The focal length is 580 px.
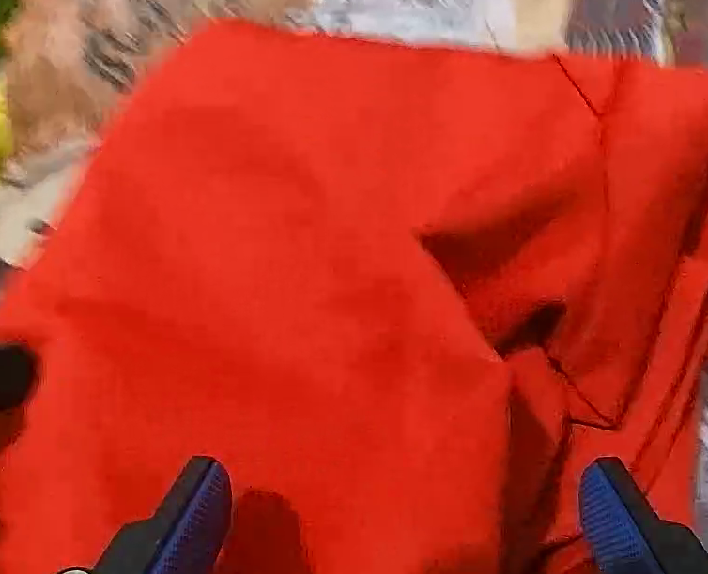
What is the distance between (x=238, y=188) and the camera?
17.0cm

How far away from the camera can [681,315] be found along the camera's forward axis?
0.127m

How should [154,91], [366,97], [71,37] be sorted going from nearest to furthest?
[366,97] → [154,91] → [71,37]

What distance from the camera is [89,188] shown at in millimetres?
187

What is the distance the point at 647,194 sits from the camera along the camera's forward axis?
130 mm

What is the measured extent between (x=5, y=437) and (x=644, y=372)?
181mm

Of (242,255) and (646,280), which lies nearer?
(646,280)

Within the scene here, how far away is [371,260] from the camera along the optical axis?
5.78 inches

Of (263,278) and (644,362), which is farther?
(263,278)

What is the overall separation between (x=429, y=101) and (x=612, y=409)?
0.339 ft

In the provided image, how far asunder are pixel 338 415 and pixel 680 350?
8.5cm

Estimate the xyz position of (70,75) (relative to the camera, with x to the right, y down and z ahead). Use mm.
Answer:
(-289, -216, 510)

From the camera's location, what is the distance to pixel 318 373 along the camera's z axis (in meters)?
0.140

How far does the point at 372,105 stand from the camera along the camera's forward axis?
173 mm

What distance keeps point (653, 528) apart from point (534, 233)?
0.262 ft

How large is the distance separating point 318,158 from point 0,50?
5.401 feet

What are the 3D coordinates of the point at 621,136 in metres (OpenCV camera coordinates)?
(0.070, -0.041, 0.139)

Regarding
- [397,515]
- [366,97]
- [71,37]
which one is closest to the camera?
[397,515]

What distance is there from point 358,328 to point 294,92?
87 millimetres

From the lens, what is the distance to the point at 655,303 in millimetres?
129

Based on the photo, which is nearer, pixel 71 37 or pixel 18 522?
pixel 18 522

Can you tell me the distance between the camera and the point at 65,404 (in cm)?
14.6

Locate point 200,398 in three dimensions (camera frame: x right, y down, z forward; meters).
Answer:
(-0.039, 0.028, 0.142)
